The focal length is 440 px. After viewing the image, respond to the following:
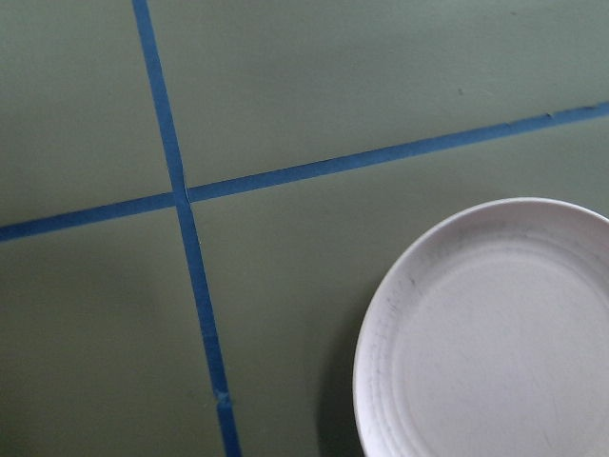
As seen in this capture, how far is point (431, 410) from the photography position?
0.939 feet

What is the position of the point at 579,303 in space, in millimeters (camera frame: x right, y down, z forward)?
(186, 49, 299)

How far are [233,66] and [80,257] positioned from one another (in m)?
0.163

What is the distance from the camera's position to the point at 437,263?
0.290 metres

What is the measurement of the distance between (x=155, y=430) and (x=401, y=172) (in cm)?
23.5

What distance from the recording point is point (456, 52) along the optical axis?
31.4cm

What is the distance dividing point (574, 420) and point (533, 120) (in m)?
0.206

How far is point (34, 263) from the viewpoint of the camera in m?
0.286

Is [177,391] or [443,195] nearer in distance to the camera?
[177,391]

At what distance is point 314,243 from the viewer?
0.981 feet

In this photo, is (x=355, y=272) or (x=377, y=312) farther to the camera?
(x=355, y=272)

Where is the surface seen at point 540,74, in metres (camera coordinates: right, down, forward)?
(0.170, -0.113, 0.318)

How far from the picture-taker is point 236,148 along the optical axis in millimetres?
300

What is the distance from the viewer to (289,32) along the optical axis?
307 mm

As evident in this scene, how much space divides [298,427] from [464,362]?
0.117m

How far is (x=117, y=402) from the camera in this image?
28.4 centimetres

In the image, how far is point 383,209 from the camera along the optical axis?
0.304m

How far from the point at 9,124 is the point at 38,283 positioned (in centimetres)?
10.7

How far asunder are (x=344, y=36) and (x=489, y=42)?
105mm

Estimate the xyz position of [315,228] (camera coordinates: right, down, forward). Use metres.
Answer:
(0.007, -0.001, 0.300)
